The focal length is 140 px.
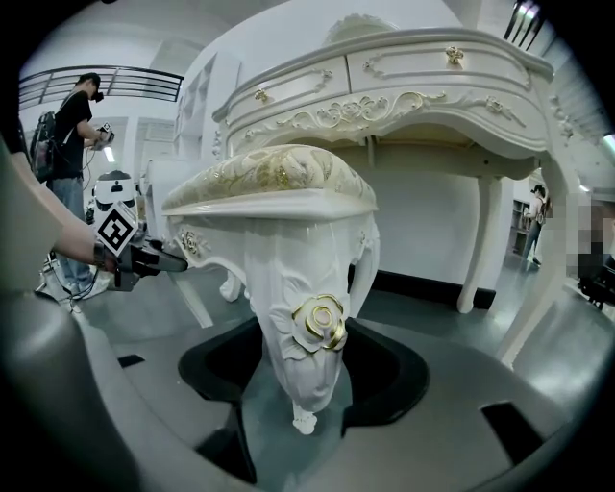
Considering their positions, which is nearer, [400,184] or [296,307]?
[296,307]

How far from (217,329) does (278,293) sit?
0.04m

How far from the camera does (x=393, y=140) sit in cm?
29.2

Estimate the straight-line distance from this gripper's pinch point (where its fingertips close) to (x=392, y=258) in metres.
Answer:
0.38

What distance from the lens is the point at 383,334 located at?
6.0cm

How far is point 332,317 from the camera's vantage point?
68mm

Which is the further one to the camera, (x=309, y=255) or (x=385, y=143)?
(x=385, y=143)

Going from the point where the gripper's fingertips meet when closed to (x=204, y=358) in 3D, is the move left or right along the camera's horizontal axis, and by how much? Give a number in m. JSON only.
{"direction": "left", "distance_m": 0.033}

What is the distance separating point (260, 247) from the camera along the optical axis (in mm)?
75

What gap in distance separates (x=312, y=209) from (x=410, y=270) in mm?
432

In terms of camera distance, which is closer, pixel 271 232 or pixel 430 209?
pixel 271 232

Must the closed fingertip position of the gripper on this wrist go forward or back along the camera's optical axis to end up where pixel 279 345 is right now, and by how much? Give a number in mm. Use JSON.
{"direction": "back", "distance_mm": 40}

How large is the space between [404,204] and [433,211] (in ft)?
0.26

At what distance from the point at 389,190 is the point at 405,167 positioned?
7.3 cm

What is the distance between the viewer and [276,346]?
0.223 feet

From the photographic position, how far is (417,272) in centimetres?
35.8

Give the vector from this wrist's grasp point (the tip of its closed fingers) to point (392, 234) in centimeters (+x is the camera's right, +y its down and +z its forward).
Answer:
(24.3, -8.4, 26.4)

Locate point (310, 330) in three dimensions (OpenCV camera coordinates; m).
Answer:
(0.001, 0.040, 0.063)

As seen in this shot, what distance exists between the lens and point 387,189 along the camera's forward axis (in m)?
0.34

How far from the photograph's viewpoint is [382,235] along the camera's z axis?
1.261ft

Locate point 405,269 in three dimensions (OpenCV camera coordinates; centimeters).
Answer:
(28.4, 6.8, 37.6)

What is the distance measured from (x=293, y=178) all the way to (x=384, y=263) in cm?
41.9

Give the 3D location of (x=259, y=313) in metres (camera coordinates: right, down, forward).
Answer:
(-0.027, 0.038, 0.076)

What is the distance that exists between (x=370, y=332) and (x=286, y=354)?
0.145 feet

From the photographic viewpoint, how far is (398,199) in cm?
33.6
